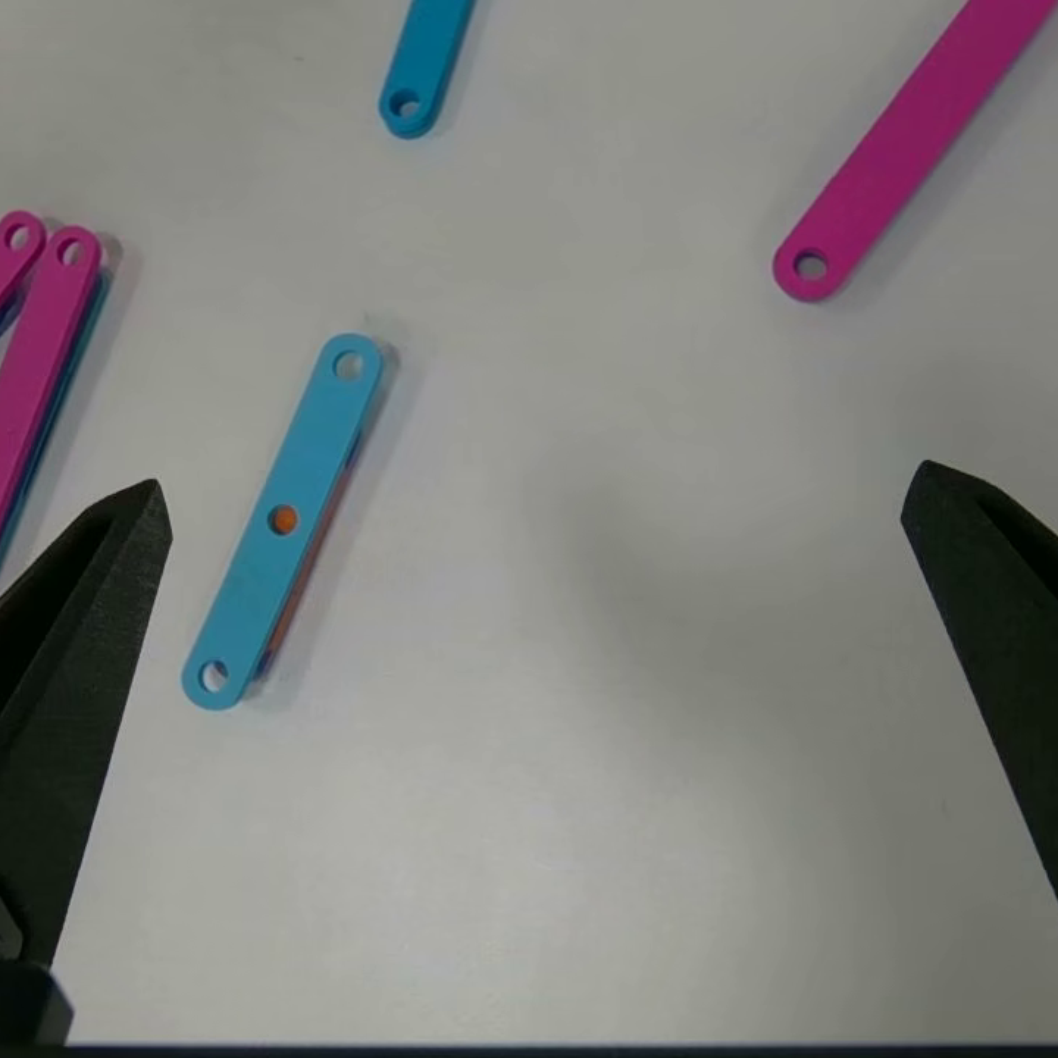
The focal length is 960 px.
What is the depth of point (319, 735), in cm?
28.2
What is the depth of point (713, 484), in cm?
26.9
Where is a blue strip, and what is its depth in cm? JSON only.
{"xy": [335, 401], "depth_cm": 28.5}
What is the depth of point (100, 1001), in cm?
28.3
